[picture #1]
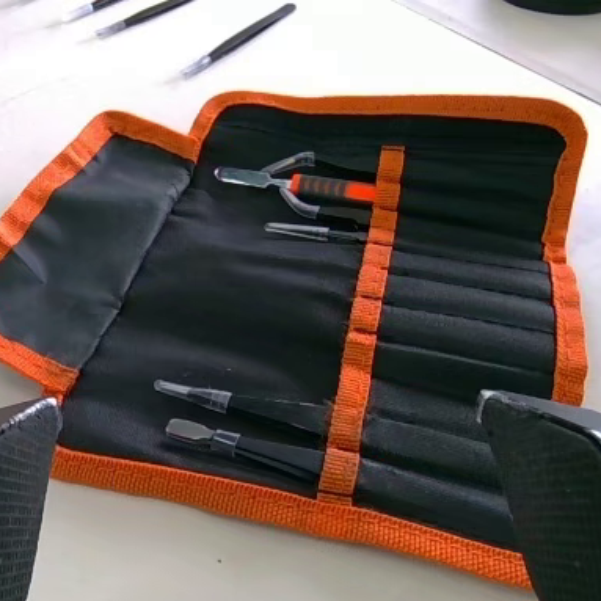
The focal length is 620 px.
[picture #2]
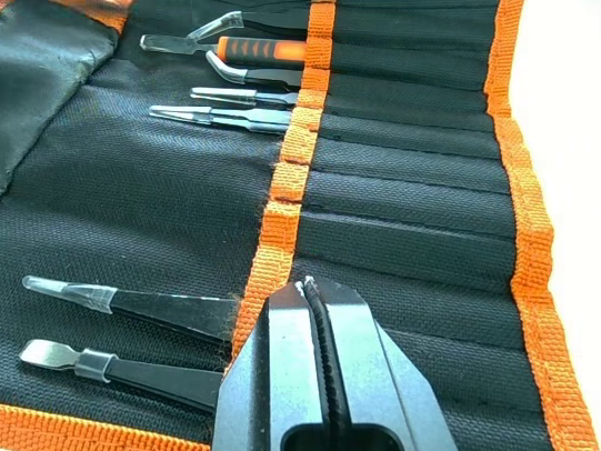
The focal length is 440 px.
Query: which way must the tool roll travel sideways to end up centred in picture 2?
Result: Left.
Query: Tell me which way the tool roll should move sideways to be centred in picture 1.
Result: Right.
